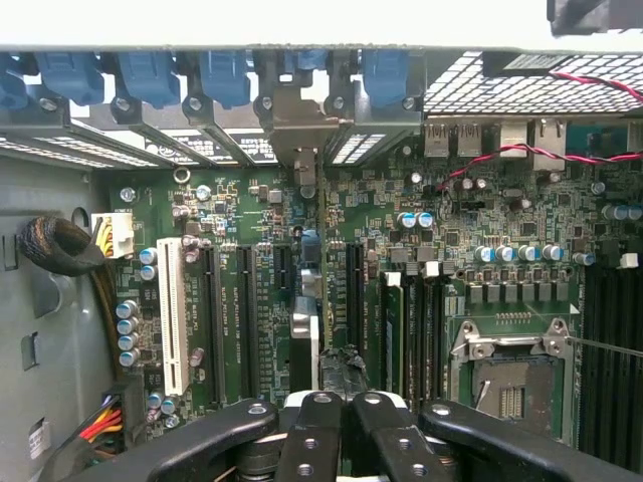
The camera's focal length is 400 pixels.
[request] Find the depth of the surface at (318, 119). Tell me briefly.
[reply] It's roughly 11.5 centimetres from the lens.
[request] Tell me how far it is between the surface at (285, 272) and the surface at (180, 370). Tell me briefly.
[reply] It's about 7.8 centimetres.
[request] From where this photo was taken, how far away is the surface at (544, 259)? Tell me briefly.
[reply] Looks like 23.3 centimetres.
